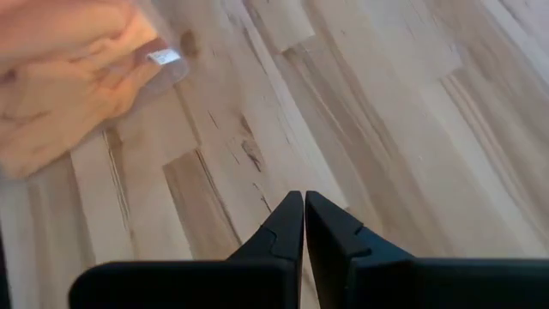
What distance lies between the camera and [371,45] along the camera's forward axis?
0.232 meters

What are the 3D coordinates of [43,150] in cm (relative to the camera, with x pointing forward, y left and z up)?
(25.3, 21.7, 0.4)

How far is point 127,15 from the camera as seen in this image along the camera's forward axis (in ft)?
0.691

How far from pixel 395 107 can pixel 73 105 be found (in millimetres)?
264

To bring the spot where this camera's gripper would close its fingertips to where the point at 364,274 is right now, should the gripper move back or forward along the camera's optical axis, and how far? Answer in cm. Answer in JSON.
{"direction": "back", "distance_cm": 5.7}

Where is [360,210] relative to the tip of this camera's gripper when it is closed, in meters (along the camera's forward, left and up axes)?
(0.100, -0.050, -0.023)

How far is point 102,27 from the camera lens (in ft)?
0.655

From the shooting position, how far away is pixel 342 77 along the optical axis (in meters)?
0.232

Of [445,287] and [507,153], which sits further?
[507,153]

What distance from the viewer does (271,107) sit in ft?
0.788

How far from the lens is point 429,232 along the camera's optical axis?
0.643 feet

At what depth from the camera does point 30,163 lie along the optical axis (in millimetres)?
256

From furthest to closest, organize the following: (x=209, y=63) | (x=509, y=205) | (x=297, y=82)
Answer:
(x=209, y=63) → (x=297, y=82) → (x=509, y=205)

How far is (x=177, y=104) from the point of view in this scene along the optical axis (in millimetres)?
262

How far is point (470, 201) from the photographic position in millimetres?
194

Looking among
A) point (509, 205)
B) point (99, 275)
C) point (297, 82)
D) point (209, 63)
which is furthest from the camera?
point (209, 63)

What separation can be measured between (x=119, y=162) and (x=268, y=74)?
0.163 m

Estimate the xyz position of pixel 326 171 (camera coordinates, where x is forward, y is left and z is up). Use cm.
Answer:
(22.0, -3.6, -1.3)

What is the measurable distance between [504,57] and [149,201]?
1.016 ft

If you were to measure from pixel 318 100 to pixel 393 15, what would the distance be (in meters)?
0.096

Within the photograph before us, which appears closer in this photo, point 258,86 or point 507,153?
point 507,153

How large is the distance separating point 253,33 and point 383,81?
126mm

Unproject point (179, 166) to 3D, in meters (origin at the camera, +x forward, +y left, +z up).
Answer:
(0.248, 0.089, -0.010)

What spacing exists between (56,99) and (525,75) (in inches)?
14.04

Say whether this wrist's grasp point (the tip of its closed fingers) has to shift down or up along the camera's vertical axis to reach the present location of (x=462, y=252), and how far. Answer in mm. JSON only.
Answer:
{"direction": "down", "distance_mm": 48}

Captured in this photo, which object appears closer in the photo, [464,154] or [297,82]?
[464,154]

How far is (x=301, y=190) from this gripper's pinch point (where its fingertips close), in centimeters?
11.2
